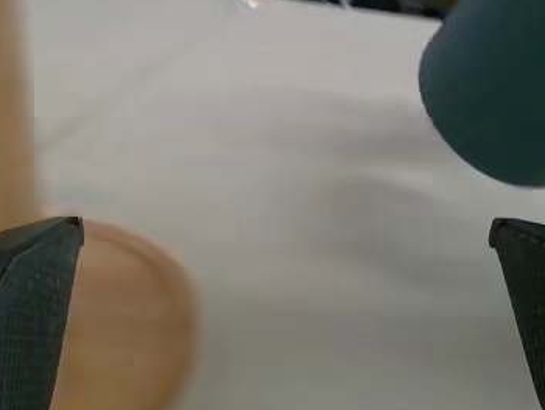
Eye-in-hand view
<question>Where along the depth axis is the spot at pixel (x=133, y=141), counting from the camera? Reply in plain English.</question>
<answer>The spot at pixel (x=133, y=141) sits about 34.8 cm away.</answer>
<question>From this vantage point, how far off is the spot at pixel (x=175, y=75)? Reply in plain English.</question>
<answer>44.4 cm, roughly.</answer>
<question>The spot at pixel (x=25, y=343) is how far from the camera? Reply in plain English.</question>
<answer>Somewhere near 7.5 cm.</answer>
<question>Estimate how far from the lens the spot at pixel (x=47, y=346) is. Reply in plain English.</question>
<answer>Estimated at 8.3 cm.</answer>
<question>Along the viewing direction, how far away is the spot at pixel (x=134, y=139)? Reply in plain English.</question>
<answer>I'd say 35.0 cm.</answer>
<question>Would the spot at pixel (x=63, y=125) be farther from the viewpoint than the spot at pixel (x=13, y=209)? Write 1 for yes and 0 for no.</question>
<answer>1</answer>
